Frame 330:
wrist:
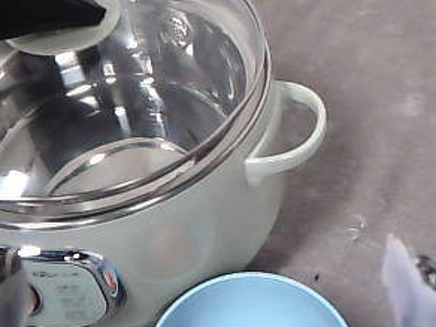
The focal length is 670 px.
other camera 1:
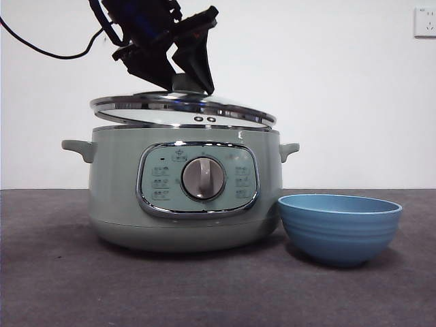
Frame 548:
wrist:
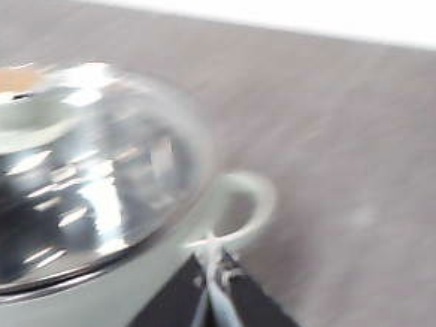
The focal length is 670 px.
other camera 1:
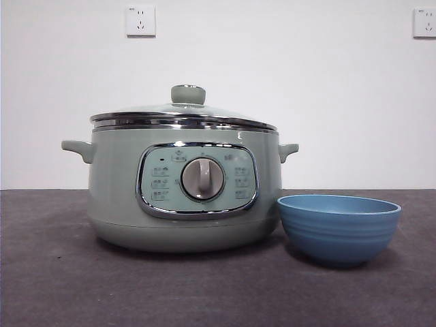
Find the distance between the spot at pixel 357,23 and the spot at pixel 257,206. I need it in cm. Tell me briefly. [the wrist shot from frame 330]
Estimated: 29.6 centimetres.
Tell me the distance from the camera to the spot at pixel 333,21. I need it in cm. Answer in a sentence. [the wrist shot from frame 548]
The spot at pixel 333,21 sits about 85.6 centimetres away.
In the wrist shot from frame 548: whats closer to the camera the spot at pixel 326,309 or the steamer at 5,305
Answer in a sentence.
The steamer at 5,305 sits closer.
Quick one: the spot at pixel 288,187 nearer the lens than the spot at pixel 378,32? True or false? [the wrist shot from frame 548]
True
